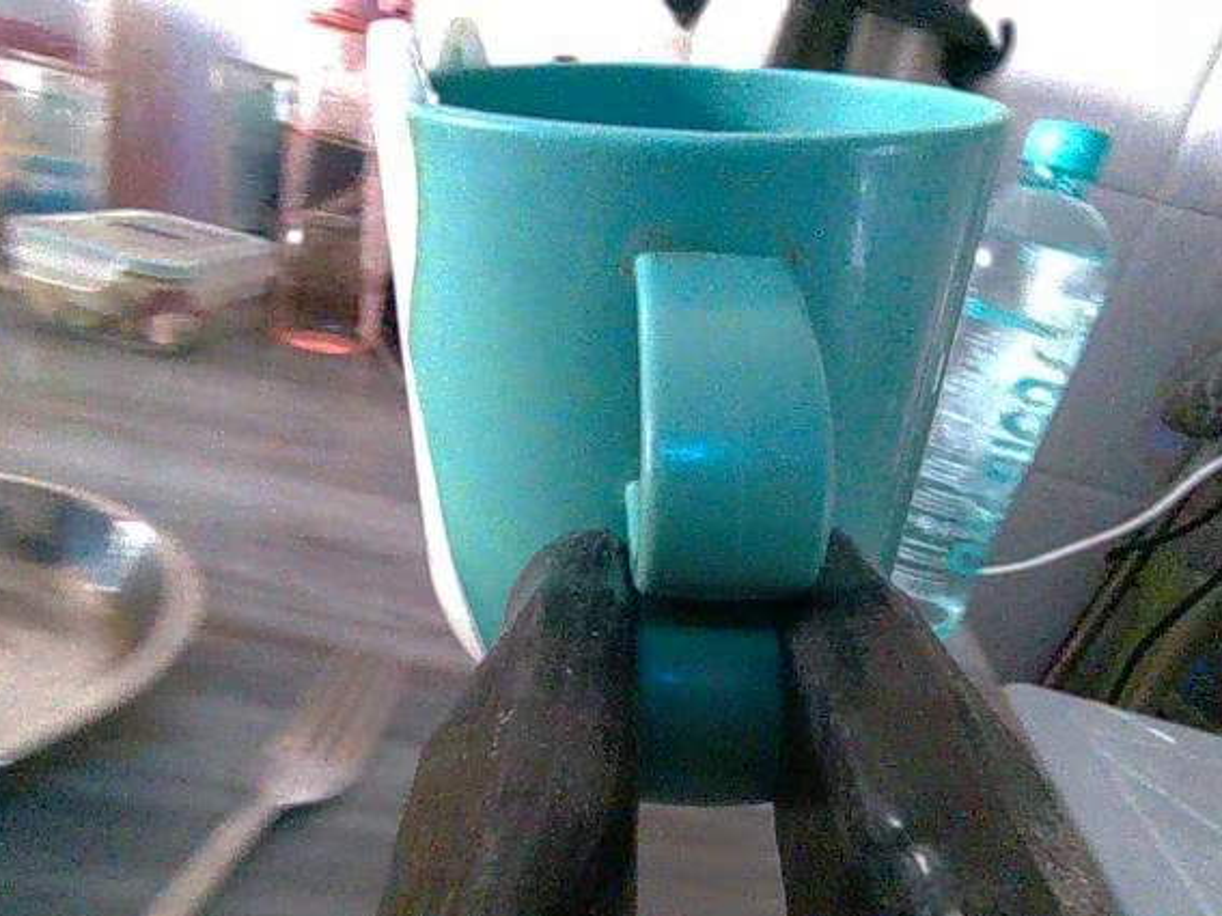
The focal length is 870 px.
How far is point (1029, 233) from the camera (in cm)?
32.0
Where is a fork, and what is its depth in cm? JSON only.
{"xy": [313, 759], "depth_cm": 23.3}
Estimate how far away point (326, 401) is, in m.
0.51
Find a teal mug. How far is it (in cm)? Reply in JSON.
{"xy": [692, 279], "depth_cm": 8.0}
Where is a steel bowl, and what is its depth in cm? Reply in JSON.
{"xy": [54, 602], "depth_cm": 25.4}
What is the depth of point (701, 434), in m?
0.07
